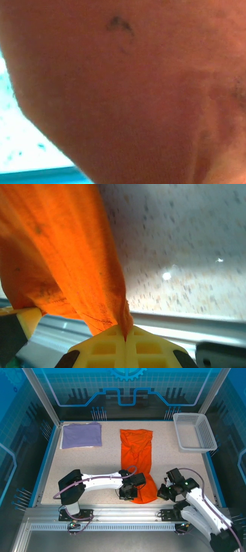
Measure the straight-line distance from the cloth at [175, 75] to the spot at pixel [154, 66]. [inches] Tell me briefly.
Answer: Close to 0.3 inches.
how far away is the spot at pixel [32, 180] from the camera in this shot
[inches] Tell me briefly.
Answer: Roughly 5.7 inches from the viewpoint.
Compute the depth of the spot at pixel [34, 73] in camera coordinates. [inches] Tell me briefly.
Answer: Estimated at 4.2 inches.
